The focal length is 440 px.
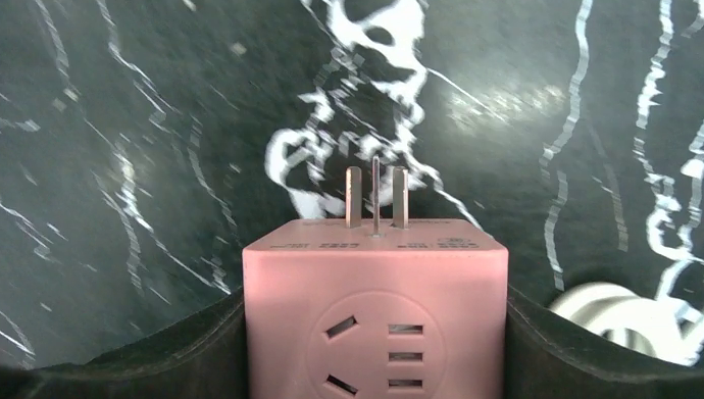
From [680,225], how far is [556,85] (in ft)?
0.273

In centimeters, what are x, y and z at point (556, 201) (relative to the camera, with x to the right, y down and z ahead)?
(7.7, 0.1, 16.2)

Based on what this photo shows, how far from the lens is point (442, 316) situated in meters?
0.096

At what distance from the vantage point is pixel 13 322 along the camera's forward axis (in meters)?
0.182

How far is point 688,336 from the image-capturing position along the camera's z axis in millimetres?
177

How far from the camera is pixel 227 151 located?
153 mm

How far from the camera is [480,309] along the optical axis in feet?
0.318

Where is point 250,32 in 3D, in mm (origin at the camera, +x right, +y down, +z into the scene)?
(-30, -50, 137)

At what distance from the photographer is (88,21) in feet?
0.444

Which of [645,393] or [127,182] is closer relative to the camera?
[645,393]

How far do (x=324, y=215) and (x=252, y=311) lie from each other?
0.068 meters

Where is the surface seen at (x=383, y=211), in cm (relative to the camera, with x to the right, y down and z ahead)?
(1.2, 0.5, 16.3)

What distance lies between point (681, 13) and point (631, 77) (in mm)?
22

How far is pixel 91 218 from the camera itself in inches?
6.41

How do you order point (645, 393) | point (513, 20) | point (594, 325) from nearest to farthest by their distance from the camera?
point (645, 393), point (594, 325), point (513, 20)

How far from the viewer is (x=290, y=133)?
150mm

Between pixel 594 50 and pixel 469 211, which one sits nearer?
pixel 594 50

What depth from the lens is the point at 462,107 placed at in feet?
0.481

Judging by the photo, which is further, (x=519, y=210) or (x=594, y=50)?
(x=519, y=210)

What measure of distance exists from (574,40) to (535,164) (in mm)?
42

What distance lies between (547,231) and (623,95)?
5.5 centimetres

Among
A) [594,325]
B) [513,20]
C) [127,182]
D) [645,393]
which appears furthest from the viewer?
[127,182]

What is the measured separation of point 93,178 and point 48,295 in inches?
2.25
